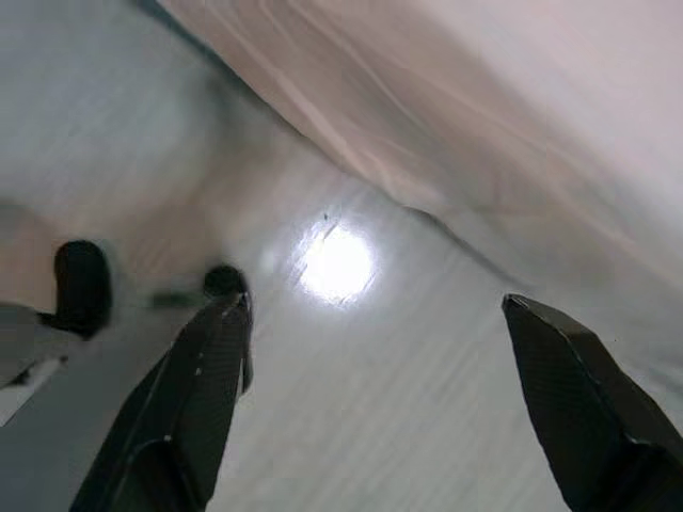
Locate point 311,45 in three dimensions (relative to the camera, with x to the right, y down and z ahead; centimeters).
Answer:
(-2.1, -13.0, 27.5)

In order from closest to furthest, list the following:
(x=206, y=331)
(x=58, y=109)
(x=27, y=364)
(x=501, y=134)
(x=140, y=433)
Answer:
1. (x=140, y=433)
2. (x=206, y=331)
3. (x=501, y=134)
4. (x=27, y=364)
5. (x=58, y=109)

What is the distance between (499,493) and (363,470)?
0.701 ft

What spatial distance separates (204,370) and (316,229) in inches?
21.50

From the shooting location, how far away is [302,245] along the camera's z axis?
2.024 ft

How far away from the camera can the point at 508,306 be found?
11.3 centimetres

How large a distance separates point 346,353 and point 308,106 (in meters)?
0.371

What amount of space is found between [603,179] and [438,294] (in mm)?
413

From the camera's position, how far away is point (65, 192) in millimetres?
580

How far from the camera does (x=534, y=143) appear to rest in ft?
0.750

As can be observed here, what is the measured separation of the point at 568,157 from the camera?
222 mm

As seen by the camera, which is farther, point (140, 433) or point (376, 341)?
point (376, 341)

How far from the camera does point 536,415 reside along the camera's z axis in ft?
0.309

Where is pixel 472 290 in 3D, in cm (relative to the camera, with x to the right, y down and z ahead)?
(19.1, 6.0, 64.4)

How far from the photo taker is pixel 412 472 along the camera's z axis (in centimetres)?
63.8

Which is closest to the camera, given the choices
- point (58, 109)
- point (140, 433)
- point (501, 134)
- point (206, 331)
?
point (140, 433)

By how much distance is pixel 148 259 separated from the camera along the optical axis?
1.945 feet

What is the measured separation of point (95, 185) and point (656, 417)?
0.653m

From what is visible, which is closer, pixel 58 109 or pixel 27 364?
pixel 27 364

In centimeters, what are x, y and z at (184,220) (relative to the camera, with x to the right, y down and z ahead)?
(-22.1, -4.2, 60.1)

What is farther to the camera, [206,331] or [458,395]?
[458,395]

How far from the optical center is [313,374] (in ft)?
2.011

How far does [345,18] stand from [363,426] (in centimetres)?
55.0
